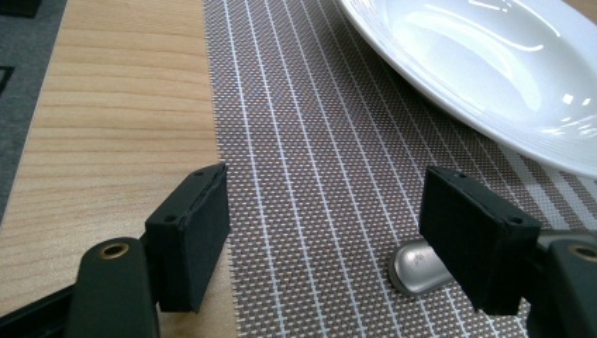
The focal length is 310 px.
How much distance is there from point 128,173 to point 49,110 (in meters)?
0.042

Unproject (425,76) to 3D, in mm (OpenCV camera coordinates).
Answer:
(54, -39, 129)

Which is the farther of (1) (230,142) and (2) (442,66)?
(2) (442,66)

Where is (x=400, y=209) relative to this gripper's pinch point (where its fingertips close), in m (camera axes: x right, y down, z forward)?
(0.035, 0.010, 0.020)

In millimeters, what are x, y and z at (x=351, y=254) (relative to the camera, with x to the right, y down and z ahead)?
(20, 32, 117)

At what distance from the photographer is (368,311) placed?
10.7 cm

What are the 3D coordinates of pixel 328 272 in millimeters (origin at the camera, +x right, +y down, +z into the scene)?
(11, 37, 111)

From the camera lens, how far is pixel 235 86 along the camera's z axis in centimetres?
14.9

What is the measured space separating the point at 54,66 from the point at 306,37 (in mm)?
127

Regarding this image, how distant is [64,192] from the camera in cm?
10.2

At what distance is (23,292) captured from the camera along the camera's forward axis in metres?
0.086

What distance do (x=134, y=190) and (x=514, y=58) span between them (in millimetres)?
261

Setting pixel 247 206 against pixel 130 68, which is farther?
pixel 130 68

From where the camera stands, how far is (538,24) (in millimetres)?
219

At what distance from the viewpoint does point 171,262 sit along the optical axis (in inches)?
2.51

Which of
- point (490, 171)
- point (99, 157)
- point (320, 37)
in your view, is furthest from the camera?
point (320, 37)

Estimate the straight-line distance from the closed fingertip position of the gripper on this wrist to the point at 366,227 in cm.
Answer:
2.7

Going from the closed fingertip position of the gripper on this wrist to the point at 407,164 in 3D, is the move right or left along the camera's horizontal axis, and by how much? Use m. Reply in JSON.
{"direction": "right", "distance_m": 0.044}

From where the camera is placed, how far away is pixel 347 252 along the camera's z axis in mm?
117

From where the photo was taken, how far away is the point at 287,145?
0.450 feet

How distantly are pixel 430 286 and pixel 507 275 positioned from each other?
49mm

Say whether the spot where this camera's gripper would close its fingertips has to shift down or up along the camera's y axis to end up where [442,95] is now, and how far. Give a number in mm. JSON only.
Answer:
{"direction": "up", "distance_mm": 37}

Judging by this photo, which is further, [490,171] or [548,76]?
[548,76]

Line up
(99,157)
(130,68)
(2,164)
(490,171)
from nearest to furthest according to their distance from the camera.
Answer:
1. (99,157)
2. (130,68)
3. (490,171)
4. (2,164)

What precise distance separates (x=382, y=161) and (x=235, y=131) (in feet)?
0.229

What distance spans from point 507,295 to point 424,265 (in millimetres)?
47

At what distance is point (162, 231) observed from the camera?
0.062m
